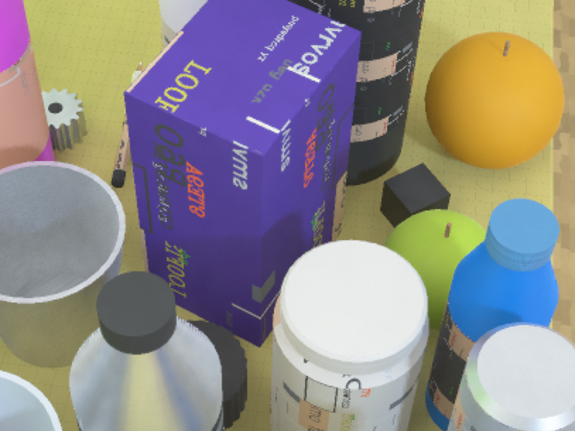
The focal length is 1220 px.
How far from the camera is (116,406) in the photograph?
48.1cm

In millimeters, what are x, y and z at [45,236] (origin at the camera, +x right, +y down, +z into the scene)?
(-132, 12, 664)

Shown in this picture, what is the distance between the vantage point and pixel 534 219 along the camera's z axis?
1.726 feet

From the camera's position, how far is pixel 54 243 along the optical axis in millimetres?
668

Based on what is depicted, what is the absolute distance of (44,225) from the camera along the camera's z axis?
658 millimetres

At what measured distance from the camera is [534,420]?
489 millimetres

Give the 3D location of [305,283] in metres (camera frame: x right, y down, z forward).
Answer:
(0.008, 0.030, 0.540)

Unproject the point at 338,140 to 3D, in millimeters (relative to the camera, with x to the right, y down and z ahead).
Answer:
(26, -38, 627)

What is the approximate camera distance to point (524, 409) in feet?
1.61

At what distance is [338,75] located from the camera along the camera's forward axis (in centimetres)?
58.2

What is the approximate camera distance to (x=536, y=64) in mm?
699

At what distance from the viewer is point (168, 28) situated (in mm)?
664
